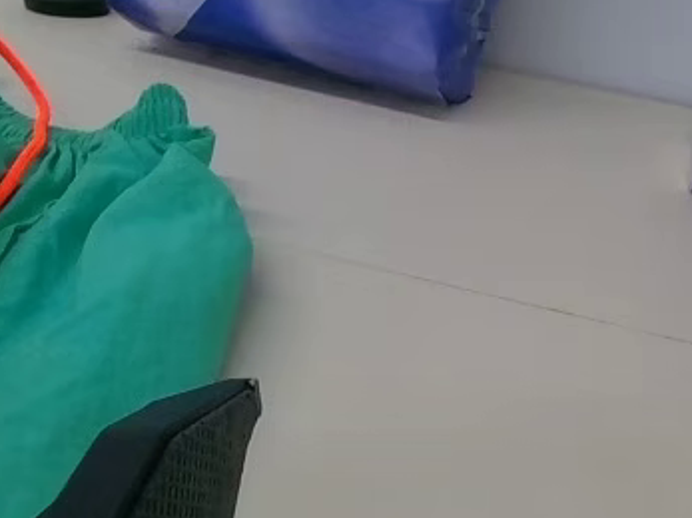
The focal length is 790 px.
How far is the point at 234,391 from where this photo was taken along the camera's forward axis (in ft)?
0.326

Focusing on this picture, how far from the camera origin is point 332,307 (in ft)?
0.918

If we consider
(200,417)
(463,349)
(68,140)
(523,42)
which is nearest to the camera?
(200,417)

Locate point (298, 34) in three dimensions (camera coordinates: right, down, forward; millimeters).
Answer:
(-27, -134, 493)

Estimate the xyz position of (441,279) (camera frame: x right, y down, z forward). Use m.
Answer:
(0.037, 0.008, 0.303)

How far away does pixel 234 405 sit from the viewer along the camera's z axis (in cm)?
9.6

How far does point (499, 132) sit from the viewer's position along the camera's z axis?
47.8 centimetres

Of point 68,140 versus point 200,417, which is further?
point 68,140

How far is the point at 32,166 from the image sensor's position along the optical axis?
1.030 ft

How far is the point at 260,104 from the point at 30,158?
188 millimetres

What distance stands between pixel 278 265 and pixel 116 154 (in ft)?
0.244

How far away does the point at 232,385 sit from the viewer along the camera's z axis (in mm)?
101

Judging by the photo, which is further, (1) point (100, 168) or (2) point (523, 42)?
(2) point (523, 42)

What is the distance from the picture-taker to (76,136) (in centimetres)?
34.4

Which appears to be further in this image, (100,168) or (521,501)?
(100,168)

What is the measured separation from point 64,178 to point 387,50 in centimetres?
22.5

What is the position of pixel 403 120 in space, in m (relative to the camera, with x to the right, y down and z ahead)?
(0.036, -0.082, 0.478)

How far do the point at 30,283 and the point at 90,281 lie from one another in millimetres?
23

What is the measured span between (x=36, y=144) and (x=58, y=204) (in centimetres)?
4.9

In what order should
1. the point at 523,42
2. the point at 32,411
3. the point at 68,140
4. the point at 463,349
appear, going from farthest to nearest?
the point at 523,42, the point at 68,140, the point at 463,349, the point at 32,411

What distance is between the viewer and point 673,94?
0.570 metres

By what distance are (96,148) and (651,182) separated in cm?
28.6

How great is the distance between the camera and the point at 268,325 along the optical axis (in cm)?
26.7
